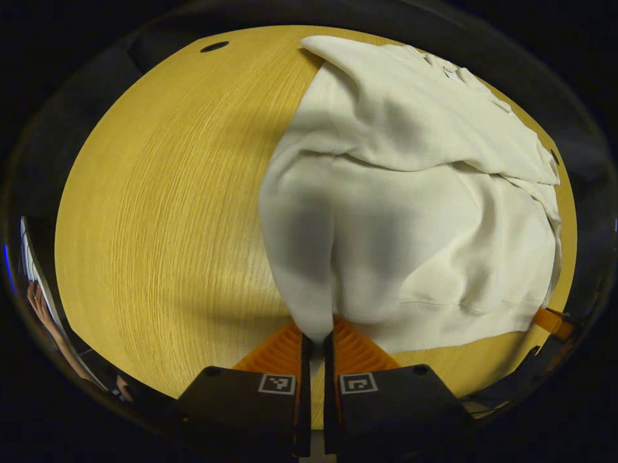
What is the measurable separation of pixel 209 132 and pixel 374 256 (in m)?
0.20

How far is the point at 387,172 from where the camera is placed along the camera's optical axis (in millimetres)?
153

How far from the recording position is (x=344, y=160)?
0.16 m

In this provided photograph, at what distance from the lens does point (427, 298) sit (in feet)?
0.49

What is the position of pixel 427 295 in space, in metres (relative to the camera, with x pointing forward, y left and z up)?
(0.149, -0.101, -0.063)

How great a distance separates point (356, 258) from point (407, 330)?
0.09m

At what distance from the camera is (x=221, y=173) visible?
0.16 m

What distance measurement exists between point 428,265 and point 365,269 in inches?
2.28

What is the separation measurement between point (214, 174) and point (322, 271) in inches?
5.16

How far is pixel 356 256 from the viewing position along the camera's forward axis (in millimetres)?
150

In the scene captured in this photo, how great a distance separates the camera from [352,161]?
15.5 cm

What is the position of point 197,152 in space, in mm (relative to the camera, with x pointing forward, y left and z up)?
(163, 107, 86)

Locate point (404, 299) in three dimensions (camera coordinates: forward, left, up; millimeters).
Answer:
(152, -80, -65)

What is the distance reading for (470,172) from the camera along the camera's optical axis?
16.1 centimetres

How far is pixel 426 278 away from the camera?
14.9 cm

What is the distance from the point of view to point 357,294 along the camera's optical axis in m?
0.15
